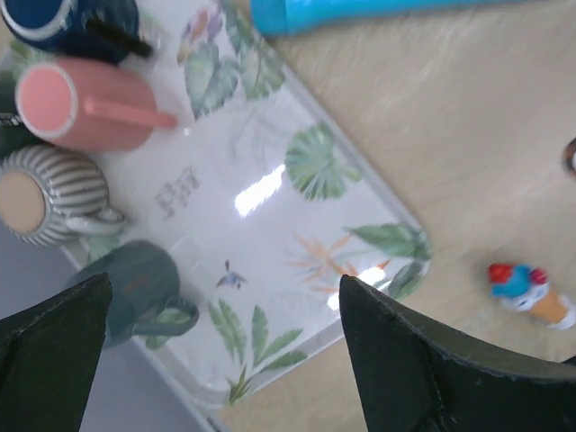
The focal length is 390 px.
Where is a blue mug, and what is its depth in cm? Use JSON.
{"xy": [86, 29], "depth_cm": 31.3}
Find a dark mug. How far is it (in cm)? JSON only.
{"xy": [137, 265], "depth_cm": 37.1}
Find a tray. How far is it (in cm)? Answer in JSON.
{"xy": [251, 191], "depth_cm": 37.8}
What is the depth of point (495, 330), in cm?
35.2
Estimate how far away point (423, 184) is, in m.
0.342
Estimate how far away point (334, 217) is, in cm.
36.4
